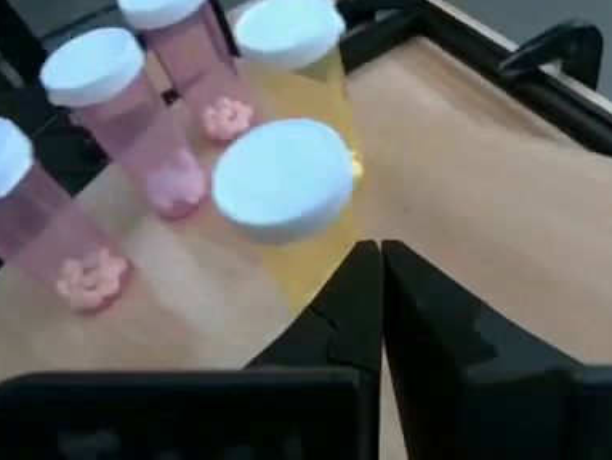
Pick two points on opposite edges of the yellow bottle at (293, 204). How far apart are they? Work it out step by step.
Actual size ≈ 2.4 cm
Edge pixels: (250, 238), (349, 162)
Apparent size = sqrt((349 - 250)^2 + (238 - 162)^2) = 125 px
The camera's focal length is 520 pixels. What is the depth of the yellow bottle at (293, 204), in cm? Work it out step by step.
Depth = focal length * actual size / apparent size = 520 * 2.4 / 125 = 10.0 cm
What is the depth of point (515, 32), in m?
1.752
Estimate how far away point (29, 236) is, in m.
0.132
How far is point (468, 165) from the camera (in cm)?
16.4
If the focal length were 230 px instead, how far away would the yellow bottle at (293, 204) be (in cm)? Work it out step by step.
Depth = focal length * actual size / apparent size = 230 * 2.4 / 125 = 4.4 cm
